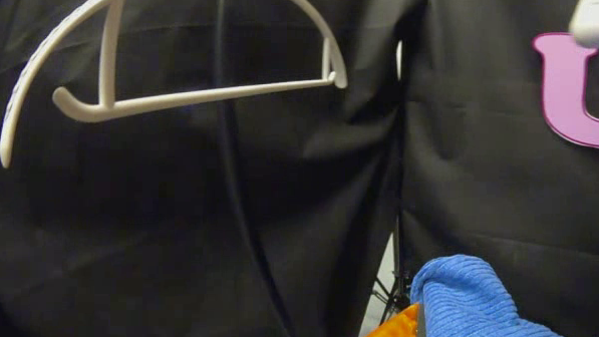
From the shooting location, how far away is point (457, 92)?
2.348 feet

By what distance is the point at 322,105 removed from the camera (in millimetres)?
632

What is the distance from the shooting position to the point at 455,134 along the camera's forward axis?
0.743 metres

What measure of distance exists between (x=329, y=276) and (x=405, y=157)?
0.441m

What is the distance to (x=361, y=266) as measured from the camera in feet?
2.704

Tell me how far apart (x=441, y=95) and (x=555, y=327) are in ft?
2.757

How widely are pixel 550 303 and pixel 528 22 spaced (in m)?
0.845

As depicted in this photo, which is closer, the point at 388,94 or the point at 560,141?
the point at 560,141

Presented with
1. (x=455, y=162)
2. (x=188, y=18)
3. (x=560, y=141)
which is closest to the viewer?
(x=188, y=18)

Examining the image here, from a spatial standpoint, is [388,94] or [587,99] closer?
[587,99]

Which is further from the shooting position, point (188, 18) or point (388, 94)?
point (388, 94)

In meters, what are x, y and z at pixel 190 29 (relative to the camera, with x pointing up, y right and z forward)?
(0.223, -0.186, 0.427)

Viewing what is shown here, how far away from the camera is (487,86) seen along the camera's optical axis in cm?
64.1

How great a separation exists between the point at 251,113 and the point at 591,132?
0.674m

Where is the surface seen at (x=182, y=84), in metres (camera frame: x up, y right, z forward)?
(0.132, -0.185, 0.444)

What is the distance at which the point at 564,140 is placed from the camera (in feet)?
1.663

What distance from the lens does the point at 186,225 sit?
510mm

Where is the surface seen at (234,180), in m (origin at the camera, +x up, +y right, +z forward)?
(-0.011, -0.055, 0.263)

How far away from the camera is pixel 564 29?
1.459 feet

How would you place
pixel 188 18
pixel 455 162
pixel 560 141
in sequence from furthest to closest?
pixel 455 162, pixel 560 141, pixel 188 18

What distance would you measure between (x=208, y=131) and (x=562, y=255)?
81.8 centimetres

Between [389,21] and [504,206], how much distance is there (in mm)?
603

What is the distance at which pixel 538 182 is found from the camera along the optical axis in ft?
1.897
